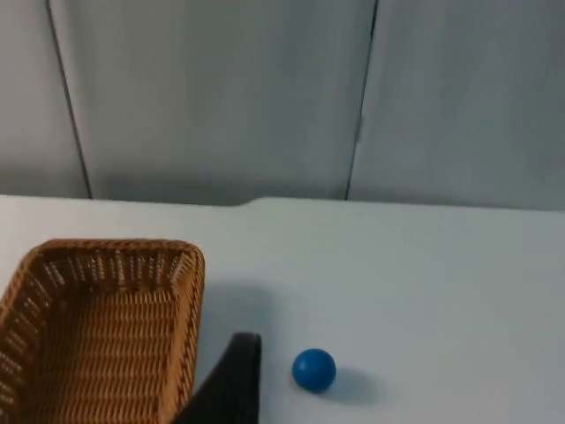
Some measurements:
I want to know how far the point at (140,67) is from the whole blue ball located at (313,369). A rough figure will do.
=> 45 cm.
In this picture, how far from the camera is the whole blue ball located at (313,369)? A rough figure will do.
=> 52 cm.
If I drew a straight line from the point at (485,302) to the point at (99,362), how long would it be? A rough figure will do.
=> 44 cm.
Please report the distance between the lens and the point at (508,391). A rough figure will do.
=> 55 cm.
